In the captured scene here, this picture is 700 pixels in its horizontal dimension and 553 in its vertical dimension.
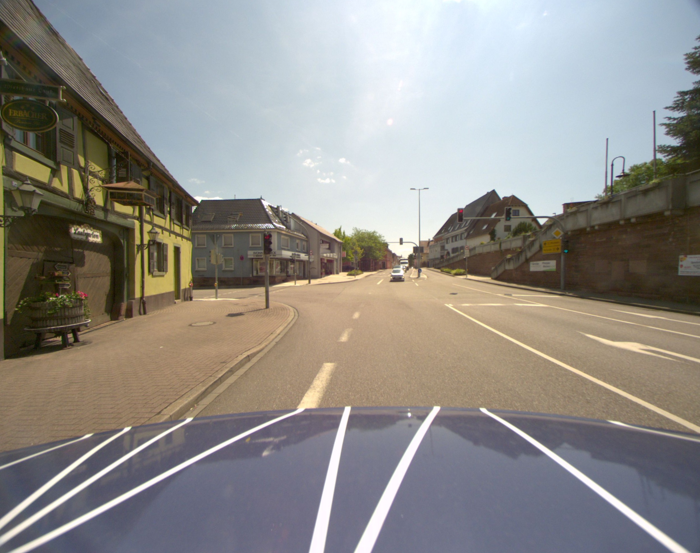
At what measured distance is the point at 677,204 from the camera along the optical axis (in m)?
11.3

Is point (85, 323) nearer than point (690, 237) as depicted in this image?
Yes

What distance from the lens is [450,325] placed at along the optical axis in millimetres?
8043

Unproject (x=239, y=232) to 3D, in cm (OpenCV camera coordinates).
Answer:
(-1283, -501, 3032)

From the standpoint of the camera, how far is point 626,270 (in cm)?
1392

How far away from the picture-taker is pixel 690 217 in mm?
11062

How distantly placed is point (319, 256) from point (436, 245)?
47.9 metres

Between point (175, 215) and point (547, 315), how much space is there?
1813cm

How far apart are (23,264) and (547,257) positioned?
26.8 meters

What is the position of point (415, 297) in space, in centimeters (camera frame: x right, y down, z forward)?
(399, 126, 1603)

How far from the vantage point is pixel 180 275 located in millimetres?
14838

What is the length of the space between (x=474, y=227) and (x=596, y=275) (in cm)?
4310

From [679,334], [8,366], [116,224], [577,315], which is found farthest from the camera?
[577,315]

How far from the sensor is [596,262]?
15.9m

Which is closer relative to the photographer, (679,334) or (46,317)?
(46,317)

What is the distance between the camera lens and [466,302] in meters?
13.1

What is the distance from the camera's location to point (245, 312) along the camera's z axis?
11.3 m

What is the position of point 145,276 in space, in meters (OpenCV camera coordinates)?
(-8.38, 0.00, 10.70)

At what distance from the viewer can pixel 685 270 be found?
11.2 m

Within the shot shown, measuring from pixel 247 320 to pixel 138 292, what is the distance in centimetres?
468

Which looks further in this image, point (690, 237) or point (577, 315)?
point (690, 237)

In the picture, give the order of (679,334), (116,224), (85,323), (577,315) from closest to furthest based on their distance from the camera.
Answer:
1. (85,323)
2. (679,334)
3. (116,224)
4. (577,315)

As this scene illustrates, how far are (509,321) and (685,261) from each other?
31.8ft
